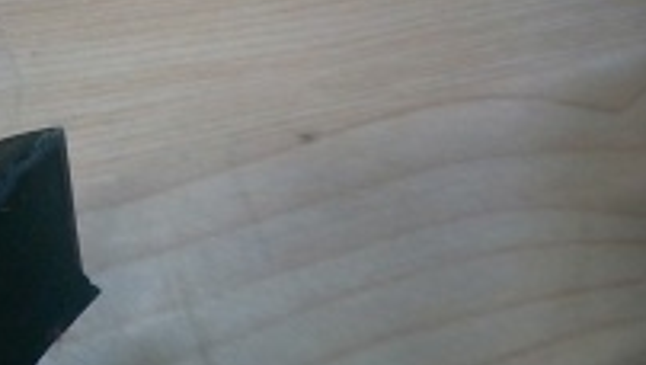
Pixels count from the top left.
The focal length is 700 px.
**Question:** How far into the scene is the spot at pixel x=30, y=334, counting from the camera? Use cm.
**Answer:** 8.2 cm

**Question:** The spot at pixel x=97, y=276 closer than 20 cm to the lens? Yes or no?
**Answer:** Yes

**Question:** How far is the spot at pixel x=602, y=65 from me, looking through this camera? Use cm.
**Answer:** 15.2 cm

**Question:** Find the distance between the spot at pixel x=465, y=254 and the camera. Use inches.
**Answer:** 5.1 in

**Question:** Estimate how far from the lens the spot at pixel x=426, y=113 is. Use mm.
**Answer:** 142 mm

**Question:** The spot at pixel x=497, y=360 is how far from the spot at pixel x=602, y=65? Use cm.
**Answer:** 7.3 cm

